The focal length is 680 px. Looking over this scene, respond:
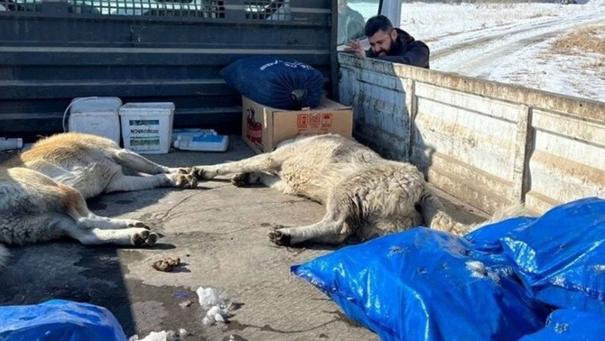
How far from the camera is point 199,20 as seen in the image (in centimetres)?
737

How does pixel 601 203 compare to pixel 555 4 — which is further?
pixel 555 4

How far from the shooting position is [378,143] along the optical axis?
22.4 feet

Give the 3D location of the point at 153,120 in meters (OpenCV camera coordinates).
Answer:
(-1.51, -0.51, 6.85)

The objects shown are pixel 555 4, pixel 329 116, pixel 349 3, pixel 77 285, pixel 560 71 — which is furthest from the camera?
pixel 555 4

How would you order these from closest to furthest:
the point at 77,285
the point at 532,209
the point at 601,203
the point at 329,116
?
the point at 601,203 < the point at 77,285 < the point at 532,209 < the point at 329,116

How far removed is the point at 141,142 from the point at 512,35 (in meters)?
32.2

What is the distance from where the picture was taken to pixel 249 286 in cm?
386

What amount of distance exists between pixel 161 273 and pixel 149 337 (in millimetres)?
904

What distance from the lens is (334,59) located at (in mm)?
7849

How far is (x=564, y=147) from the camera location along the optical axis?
434 centimetres

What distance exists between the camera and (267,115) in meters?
6.64

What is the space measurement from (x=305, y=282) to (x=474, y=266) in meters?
1.05

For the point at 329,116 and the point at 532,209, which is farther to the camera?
the point at 329,116

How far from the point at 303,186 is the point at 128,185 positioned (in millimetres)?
1571

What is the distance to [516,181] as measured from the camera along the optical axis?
4.77 metres

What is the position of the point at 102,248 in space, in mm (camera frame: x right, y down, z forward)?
(-1315, 514, 4433)

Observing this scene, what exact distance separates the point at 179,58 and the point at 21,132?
5.96 ft

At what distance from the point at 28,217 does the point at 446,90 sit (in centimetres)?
337

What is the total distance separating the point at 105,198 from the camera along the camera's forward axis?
5702 millimetres

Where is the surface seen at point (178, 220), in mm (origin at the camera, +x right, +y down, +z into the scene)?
(-926, 374, 5039)

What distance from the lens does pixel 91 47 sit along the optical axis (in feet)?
23.1
